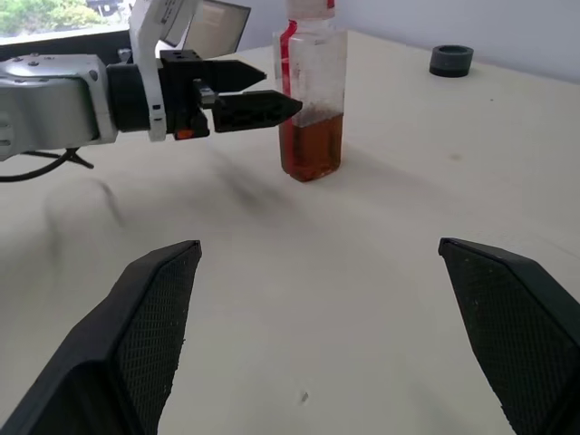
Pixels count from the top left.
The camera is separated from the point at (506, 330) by 74 mm.
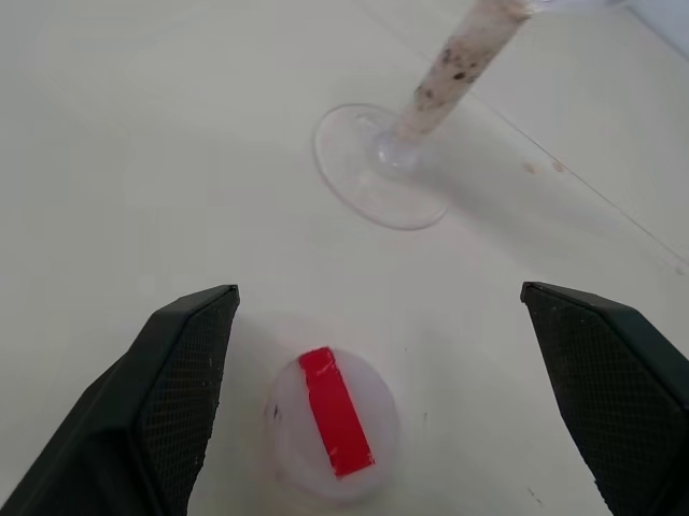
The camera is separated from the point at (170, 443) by 64 mm.
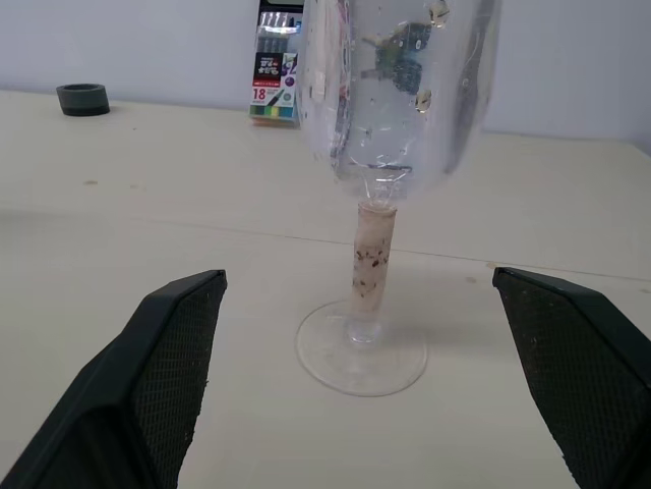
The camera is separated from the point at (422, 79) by 142 mm.
